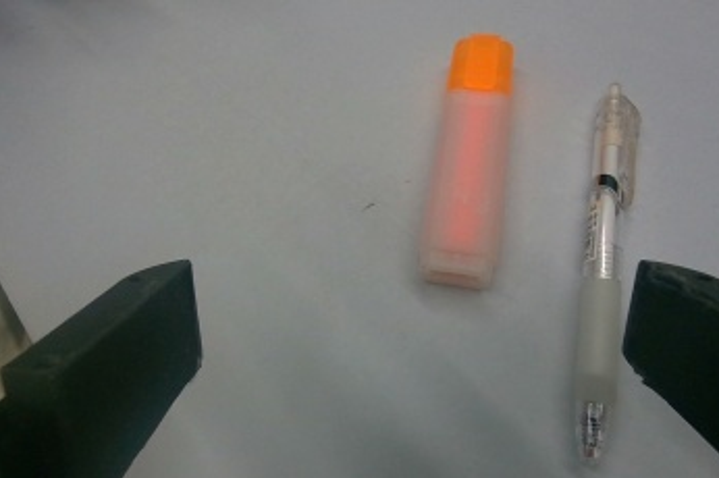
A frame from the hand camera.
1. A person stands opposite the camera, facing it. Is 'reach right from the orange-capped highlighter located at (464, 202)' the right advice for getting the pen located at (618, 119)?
No
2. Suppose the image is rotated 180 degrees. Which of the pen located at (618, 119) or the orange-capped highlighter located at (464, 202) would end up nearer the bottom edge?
The pen
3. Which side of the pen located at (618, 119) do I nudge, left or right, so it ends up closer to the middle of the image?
Right
